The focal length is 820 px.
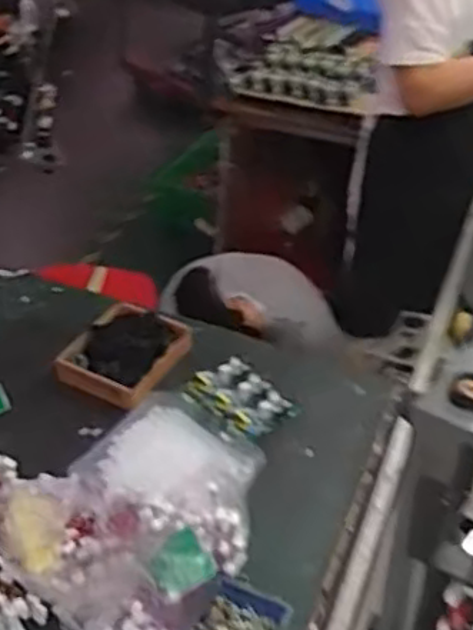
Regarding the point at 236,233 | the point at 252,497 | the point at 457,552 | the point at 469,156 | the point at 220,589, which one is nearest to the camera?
the point at 457,552

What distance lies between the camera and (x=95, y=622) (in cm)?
84.4

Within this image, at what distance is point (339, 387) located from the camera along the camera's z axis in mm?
1223

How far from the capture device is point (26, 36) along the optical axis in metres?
1.682

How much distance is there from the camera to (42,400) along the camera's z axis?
1185 millimetres

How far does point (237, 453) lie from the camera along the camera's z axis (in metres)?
1.099

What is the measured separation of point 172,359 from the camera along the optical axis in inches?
48.85

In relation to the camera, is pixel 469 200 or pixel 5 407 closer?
pixel 5 407

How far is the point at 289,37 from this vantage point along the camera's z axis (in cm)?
260.5

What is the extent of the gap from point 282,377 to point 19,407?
39.1 centimetres

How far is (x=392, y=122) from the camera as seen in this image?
1748 mm

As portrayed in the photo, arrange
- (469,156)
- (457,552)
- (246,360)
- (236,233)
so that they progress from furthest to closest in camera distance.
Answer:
(236,233)
(469,156)
(246,360)
(457,552)

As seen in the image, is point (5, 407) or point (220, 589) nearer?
point (220, 589)

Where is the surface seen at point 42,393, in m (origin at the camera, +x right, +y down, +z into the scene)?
(-0.289, 0.117, 1.197)

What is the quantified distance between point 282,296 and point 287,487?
0.712 metres

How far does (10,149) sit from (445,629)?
135.1cm

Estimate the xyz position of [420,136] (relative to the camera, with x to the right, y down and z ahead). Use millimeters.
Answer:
(380, -367, 1740)

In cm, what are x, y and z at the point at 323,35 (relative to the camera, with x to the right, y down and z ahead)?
(26.9, -87.1, 263.2)

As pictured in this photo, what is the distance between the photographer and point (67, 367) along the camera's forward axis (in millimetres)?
1207

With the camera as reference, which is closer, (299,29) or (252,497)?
(252,497)

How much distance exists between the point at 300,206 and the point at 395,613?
170.7cm

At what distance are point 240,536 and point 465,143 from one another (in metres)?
1.068

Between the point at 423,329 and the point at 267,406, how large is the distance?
1.170 ft
